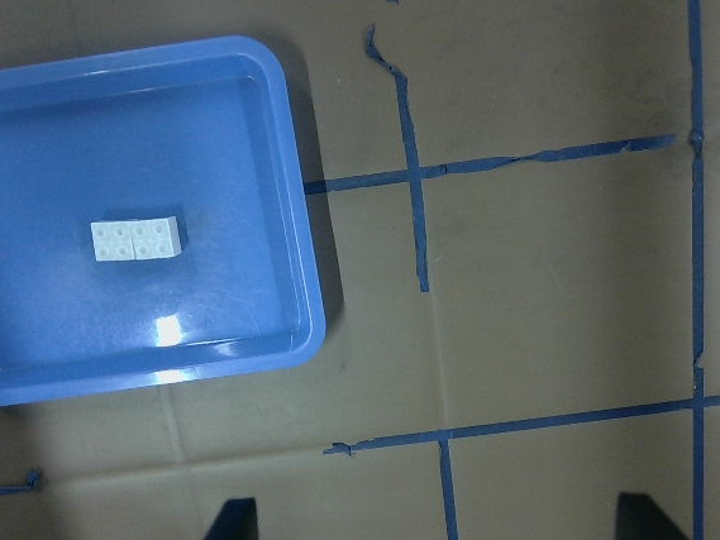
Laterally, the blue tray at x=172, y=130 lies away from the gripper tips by 19.0cm to the left.
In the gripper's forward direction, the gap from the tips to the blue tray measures 33.9cm.
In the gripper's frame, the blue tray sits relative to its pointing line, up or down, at 15.6cm up.
